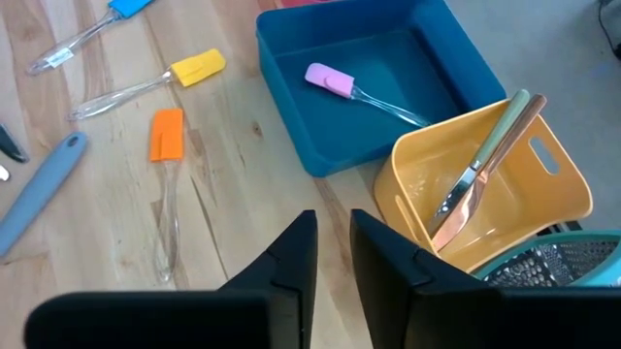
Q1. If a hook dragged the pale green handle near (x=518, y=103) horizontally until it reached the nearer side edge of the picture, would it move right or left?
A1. Right

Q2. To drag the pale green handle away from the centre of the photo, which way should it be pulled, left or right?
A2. Right

